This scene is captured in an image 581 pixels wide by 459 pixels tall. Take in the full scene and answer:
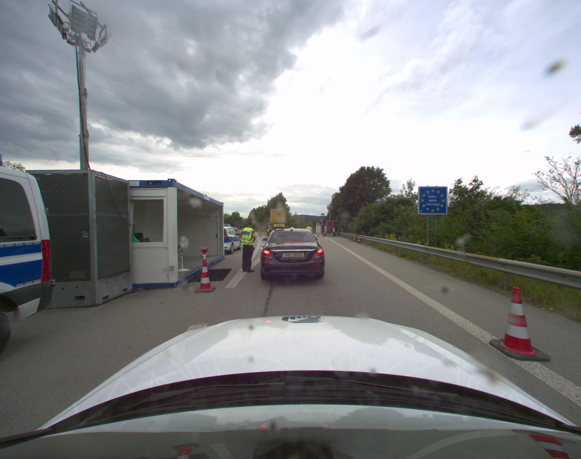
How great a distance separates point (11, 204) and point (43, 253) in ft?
2.25

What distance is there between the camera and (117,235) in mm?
5650

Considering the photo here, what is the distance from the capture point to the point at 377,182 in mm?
41444

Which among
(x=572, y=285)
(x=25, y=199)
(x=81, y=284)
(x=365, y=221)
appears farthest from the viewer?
(x=365, y=221)

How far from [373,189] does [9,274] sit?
41.3m

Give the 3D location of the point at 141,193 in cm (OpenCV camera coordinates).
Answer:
(-383, -93, 630)

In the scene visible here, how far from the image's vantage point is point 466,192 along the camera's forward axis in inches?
506

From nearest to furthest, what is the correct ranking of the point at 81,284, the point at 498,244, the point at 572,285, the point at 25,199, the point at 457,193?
the point at 25,199
the point at 572,285
the point at 81,284
the point at 498,244
the point at 457,193

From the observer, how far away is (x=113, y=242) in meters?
5.47

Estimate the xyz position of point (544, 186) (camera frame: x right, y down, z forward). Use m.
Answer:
(10.31, -1.71, 9.33)

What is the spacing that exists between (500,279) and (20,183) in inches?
366

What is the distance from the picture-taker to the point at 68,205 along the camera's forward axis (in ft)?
16.1

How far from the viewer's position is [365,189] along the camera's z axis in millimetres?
40943

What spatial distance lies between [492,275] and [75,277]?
1041cm

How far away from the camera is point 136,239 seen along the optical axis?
658 cm

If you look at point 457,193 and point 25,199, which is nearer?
point 25,199

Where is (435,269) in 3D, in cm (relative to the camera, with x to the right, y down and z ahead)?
(512, 139, 826)

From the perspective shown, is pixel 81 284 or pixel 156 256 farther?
pixel 156 256

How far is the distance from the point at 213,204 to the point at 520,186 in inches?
641

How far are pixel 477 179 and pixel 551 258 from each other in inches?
262

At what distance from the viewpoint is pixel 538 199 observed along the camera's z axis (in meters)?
12.0

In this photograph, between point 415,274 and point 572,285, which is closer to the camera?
point 572,285

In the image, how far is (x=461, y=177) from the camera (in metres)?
13.1
